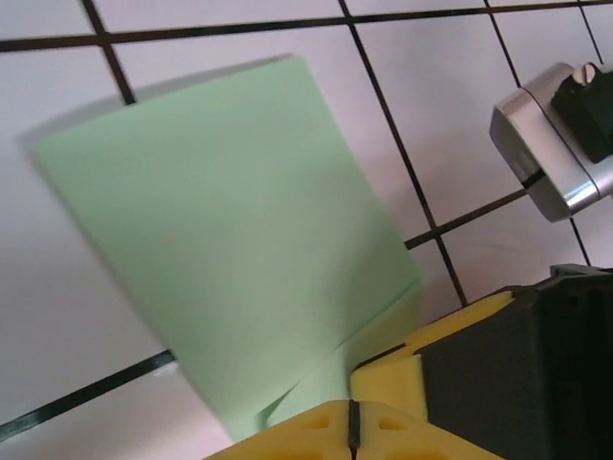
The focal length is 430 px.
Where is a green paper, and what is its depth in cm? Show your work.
Pixel: (222, 196)
Edge pixels: (159, 97), (336, 347)
Apparent span = √((336 − 159)² + (347 − 97)²) = 306 px
Physical span ≈ 10.5 cm
Distance from the camera = focal length × physical span ÷ apparent span = 430 × 10.5 ÷ 306 = 14.8 cm
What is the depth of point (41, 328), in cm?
11.6
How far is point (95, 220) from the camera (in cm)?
12.7
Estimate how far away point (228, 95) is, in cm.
15.4
